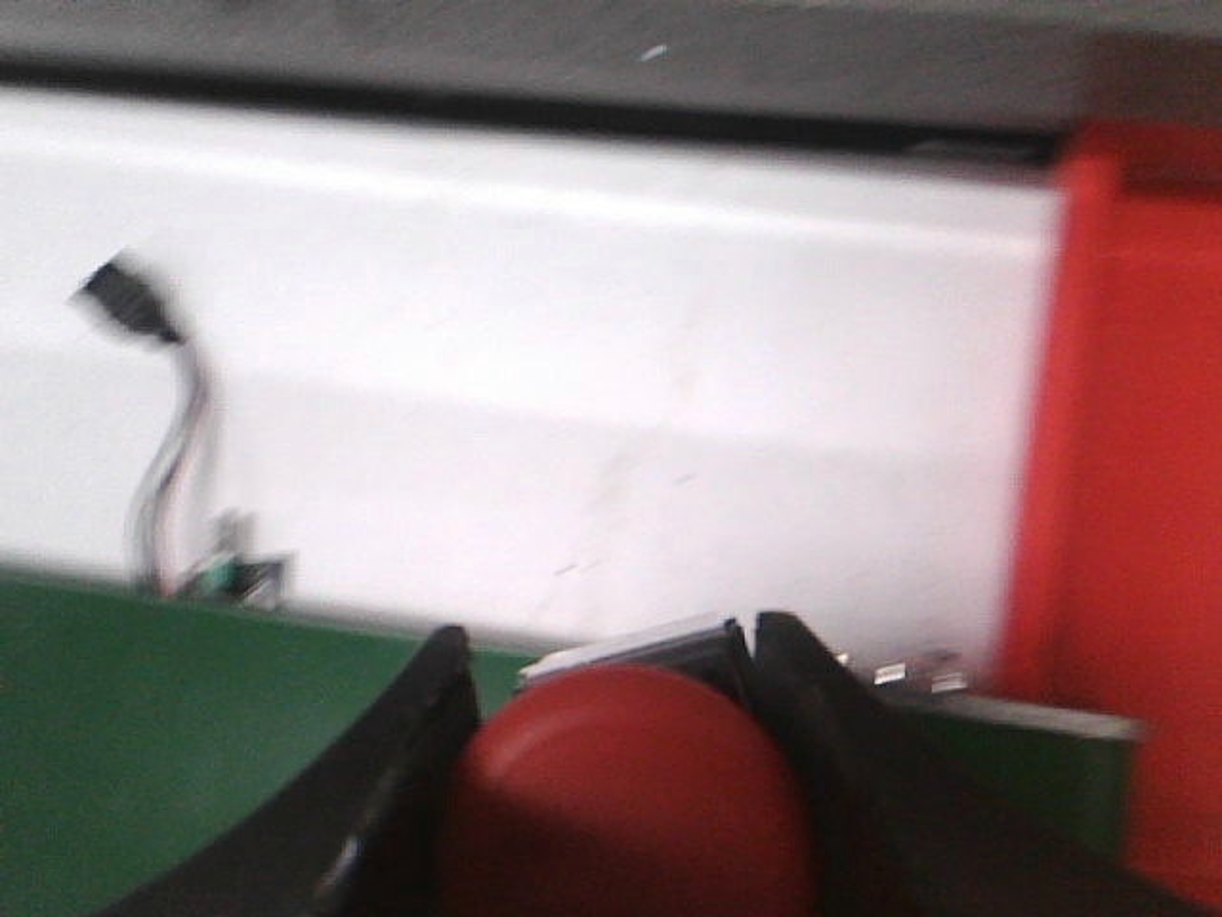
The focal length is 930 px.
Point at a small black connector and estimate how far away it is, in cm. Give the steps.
Position in the image: (121, 291)
Endpoints: (97, 272), (177, 342)
Apparent size = sqrt((177 - 97)^2 + (342 - 272)^2) = 106 px
True size: about 3.8 cm
Distance from the camera = focal length * true size / apparent size = 930 * 3.8 / 106 = 33.3 cm
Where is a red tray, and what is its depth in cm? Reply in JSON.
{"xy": [1114, 629], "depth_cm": 27.4}
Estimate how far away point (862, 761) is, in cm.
8.0
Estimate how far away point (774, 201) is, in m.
0.32
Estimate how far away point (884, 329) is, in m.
0.31
